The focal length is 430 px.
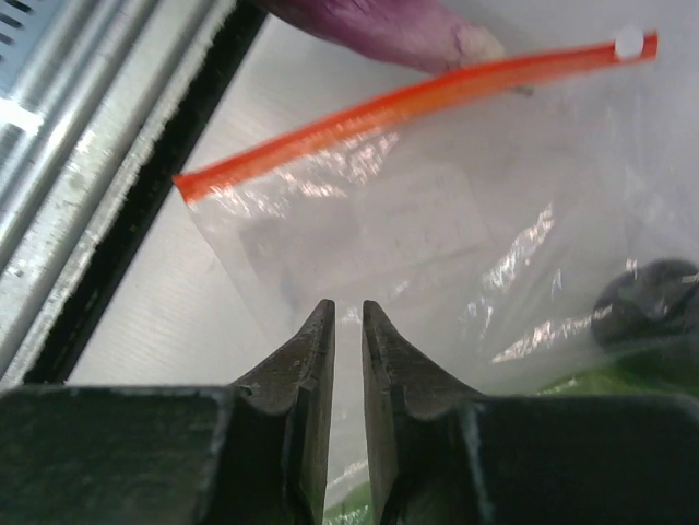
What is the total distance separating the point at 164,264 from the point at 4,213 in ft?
0.32

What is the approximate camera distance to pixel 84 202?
9.75 inches

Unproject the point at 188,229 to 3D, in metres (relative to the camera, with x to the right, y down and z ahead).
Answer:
(-0.096, -0.019, 0.248)

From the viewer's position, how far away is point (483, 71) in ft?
0.66

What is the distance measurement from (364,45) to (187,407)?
7.19 inches

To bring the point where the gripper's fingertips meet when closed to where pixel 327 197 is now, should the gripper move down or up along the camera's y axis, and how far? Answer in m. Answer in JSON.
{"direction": "up", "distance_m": 0.055}

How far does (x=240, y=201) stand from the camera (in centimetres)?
24.9

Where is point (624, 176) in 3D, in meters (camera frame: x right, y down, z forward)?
(0.164, -0.052, 0.255)

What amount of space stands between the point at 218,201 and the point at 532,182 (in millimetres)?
186

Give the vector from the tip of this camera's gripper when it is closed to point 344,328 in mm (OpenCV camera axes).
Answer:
(-3, 21, 94)

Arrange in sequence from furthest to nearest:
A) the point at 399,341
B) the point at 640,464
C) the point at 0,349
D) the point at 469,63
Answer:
1. the point at 0,349
2. the point at 469,63
3. the point at 399,341
4. the point at 640,464

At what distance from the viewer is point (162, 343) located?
0.24 meters

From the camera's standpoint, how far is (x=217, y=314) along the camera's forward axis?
0.24 meters

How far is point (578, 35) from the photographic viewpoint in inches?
10.32

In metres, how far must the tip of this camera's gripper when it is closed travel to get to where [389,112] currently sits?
0.11

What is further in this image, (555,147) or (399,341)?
(555,147)

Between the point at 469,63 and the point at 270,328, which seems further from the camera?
the point at 270,328

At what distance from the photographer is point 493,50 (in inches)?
7.72

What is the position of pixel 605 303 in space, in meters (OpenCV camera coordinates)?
(0.129, 0.021, 0.216)

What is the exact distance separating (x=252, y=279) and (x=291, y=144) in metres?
0.08

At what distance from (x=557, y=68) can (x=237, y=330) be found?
224mm

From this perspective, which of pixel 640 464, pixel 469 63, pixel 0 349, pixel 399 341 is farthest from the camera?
pixel 0 349

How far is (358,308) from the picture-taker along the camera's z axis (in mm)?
245

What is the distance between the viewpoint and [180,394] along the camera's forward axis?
0.115 ft

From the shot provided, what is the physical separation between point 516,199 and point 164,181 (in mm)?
209

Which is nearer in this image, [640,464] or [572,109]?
[640,464]

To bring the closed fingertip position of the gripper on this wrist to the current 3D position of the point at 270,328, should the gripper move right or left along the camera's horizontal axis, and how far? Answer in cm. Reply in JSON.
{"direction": "left", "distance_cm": 4.5}
